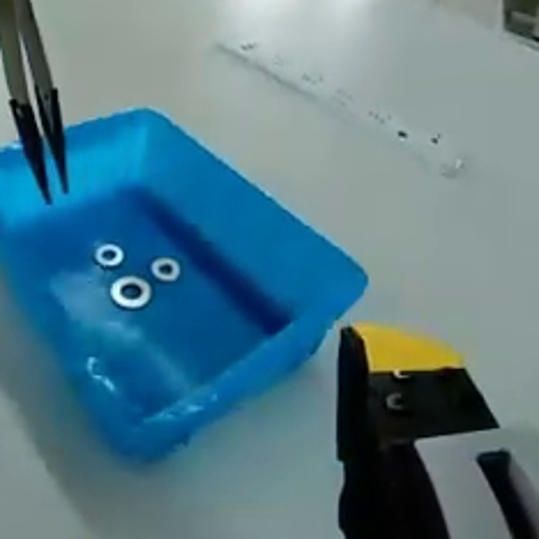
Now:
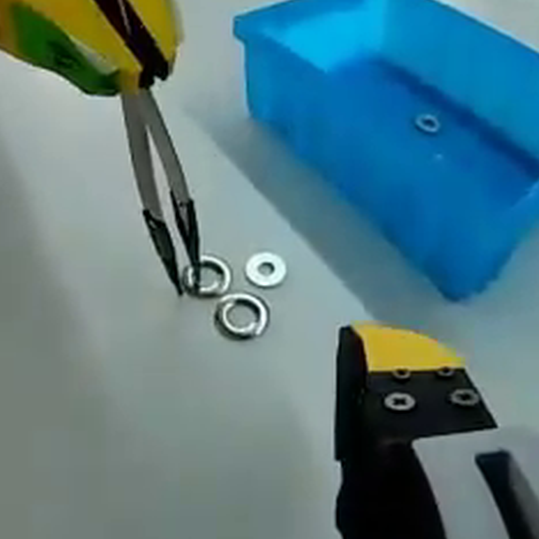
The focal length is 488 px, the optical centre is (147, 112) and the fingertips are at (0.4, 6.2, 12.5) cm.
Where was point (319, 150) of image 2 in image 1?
[23, 299]
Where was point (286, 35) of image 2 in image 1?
[9, 184]
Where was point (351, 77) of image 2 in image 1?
[92, 216]
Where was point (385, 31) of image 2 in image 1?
[145, 164]
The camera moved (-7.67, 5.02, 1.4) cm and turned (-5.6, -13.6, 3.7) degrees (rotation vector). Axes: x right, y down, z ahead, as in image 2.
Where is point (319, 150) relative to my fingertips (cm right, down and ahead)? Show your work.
Same point in image 1: (23, 299)
Lens distortion: too large to triangulate
Depth ≈ 21.2 cm
Right of the camera ≈ 7.8 cm
Down from the camera ≈ 1.8 cm
Offset = (right, down, depth) - fingertips = (7.8, 1.8, 21.2) - (0.4, 6.2, 12.5) = (7.4, -4.4, 8.7) cm
Between the fingers? no
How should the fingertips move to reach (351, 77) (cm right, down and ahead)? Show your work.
Same point in image 1: (92, 216)
Lens distortion: too large to triangulate
Depth ≈ 27.2 cm
Right of the camera ≈ 12.1 cm
Down from the camera ≈ -2.1 cm
Offset = (right, down, depth) - fingertips = (12.1, -2.1, 27.2) - (0.4, 6.2, 12.5) = (11.7, -8.3, 14.7) cm
Between the fingers? no
